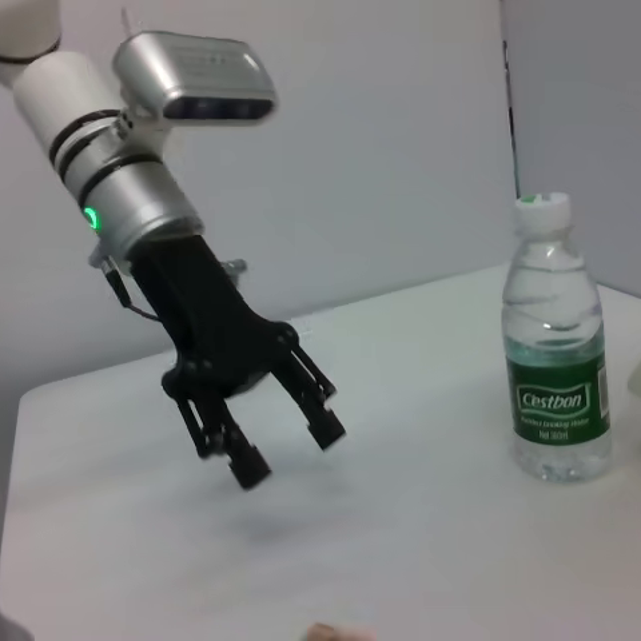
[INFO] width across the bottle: 2.2 inches
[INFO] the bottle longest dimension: 7.2 inches
